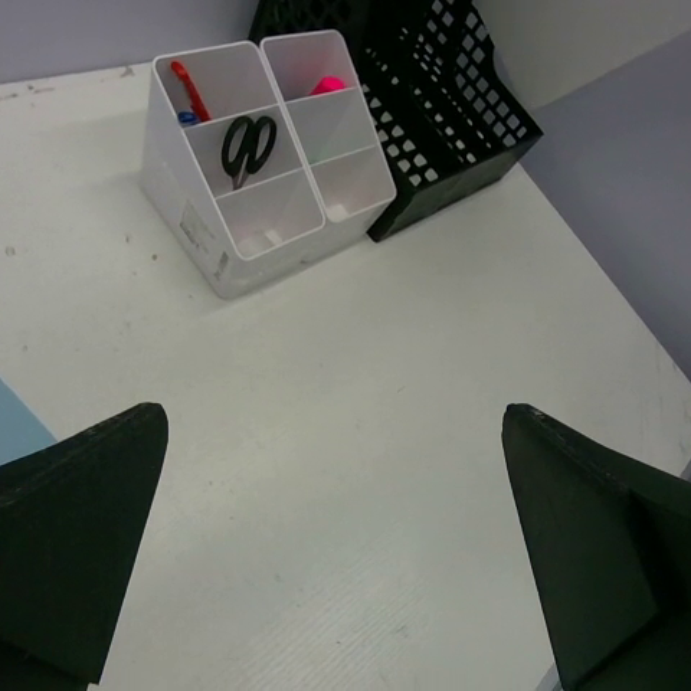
- My fingers vs the red pen: how far apart, left to right? Round it. Say it as you would aloud.
- Left by twelve centimetres
- If the gripper moves 10 centimetres in the direction it points, is it still short of the red pen, or not?
- Yes
